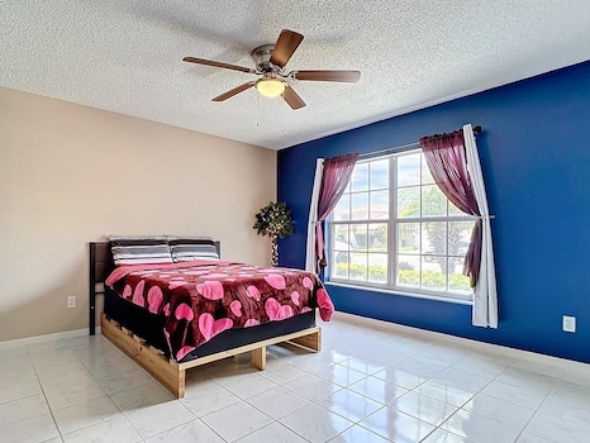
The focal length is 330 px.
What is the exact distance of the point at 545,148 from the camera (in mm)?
2990

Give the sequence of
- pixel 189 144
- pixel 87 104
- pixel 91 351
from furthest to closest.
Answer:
1. pixel 189 144
2. pixel 87 104
3. pixel 91 351

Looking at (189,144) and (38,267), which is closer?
(38,267)

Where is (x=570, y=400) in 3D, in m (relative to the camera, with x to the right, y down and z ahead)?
(1.82, 1.20, 2.24)

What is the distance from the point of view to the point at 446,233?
3588mm

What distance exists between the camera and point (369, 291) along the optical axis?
4.10 metres

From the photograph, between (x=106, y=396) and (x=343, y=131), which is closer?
(x=106, y=396)

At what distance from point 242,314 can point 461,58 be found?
2.62m

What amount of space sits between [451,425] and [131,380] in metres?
2.16

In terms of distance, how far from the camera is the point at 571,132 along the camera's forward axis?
2876mm

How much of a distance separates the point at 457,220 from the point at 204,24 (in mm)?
2894

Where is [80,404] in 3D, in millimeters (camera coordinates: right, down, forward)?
(-1371, 1167, 1963)

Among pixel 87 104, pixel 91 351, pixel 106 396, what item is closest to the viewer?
pixel 106 396

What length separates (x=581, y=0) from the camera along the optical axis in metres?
2.10

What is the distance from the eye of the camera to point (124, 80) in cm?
294

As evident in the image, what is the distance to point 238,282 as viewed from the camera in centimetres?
250

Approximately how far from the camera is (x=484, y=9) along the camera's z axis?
85.0 inches

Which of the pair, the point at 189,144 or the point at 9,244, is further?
the point at 189,144

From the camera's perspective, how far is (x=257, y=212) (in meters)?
5.15

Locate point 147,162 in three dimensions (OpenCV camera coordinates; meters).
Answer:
(-1.79, -0.70, 3.92)

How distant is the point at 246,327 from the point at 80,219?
2295 mm

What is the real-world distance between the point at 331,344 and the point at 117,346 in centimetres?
208

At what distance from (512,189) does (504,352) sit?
58.6 inches
